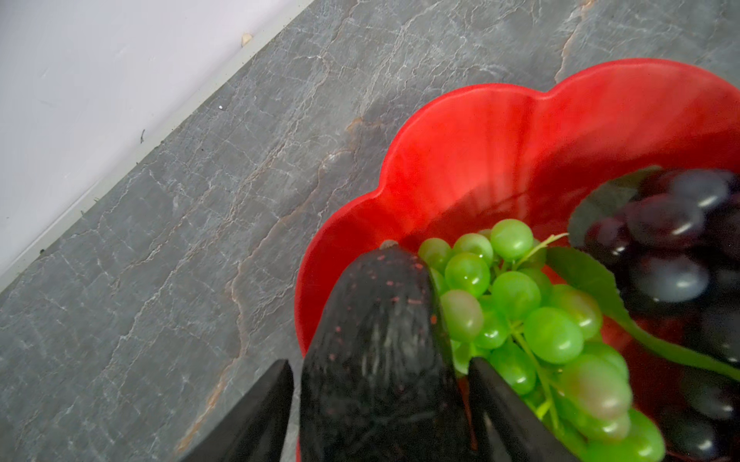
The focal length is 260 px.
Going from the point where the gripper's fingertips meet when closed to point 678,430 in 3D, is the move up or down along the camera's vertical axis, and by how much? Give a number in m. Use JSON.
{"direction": "down", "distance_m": 0.030}

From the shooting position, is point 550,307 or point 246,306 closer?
point 550,307

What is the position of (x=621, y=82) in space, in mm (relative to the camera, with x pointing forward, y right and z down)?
(118, 113, -61)

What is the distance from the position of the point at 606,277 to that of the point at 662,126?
0.080m

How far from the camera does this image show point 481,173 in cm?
14.5

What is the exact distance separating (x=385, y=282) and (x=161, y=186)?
22.4 cm

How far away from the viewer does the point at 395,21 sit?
0.645 feet

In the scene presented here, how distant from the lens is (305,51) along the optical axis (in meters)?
0.207

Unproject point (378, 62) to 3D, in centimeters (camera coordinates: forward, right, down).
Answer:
(19.4, 0.4, -11.5)

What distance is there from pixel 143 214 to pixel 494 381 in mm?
263

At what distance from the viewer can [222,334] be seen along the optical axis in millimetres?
182

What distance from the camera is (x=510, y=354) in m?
0.106

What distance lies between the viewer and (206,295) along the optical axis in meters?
0.189

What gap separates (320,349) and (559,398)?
0.089 metres

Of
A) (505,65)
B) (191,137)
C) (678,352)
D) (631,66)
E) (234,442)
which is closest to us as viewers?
(234,442)

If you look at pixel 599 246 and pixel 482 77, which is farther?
pixel 482 77

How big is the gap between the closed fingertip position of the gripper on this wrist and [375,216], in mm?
67

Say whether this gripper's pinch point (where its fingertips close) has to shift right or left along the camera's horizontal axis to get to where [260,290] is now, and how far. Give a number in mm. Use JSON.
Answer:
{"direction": "left", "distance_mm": 78}

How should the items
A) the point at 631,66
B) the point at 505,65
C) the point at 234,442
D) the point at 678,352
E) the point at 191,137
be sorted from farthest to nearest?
the point at 191,137
the point at 505,65
the point at 631,66
the point at 678,352
the point at 234,442

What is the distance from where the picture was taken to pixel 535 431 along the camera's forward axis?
62 mm

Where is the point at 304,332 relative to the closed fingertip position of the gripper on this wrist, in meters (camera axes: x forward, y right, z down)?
(0.026, -0.031, -0.005)

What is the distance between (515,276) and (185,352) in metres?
0.218

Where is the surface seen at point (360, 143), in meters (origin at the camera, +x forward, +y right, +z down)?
(0.186, -0.009, -0.056)

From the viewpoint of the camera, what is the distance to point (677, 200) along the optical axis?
8.6 centimetres

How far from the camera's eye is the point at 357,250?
13.5cm

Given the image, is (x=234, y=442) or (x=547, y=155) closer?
(x=234, y=442)

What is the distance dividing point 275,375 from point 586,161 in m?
0.173
